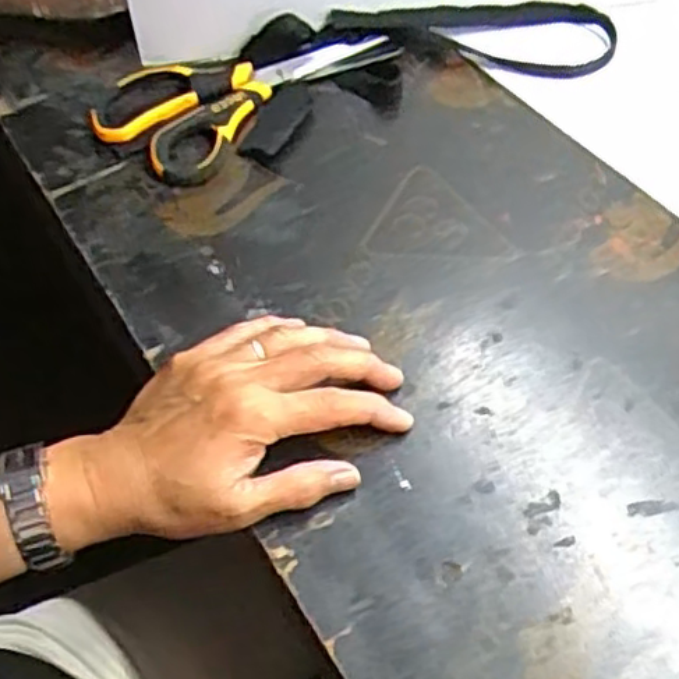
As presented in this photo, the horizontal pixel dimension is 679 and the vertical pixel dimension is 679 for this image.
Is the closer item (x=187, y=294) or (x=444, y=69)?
(x=187, y=294)

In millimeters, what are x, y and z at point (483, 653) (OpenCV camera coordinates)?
(65, 142, 399)

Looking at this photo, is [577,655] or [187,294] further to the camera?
[187,294]

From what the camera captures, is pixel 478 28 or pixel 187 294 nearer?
pixel 187 294

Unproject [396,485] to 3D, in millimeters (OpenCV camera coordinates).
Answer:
(29, 74, 444)

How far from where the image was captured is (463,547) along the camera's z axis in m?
0.425

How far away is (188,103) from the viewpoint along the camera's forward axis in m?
0.585

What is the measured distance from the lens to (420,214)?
541 millimetres

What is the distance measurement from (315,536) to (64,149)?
31.8 centimetres

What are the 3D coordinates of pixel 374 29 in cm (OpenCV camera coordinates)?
(2.4, -21.3, 61.1)

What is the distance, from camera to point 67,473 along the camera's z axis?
1.423 ft

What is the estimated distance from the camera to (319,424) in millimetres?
436

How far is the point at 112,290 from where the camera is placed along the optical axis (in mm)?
513

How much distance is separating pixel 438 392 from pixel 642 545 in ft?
0.415

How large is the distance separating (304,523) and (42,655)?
216 mm

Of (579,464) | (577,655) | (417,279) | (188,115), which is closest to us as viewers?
(577,655)

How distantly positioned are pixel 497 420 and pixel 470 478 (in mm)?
36

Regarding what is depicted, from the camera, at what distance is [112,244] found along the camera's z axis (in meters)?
0.538

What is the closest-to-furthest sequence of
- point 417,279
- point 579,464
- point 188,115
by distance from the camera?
point 579,464 → point 417,279 → point 188,115

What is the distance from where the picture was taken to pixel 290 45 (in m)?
0.605

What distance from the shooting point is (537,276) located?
0.510 meters

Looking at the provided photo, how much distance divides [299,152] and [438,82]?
110 millimetres

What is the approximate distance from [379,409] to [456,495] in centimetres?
5.7
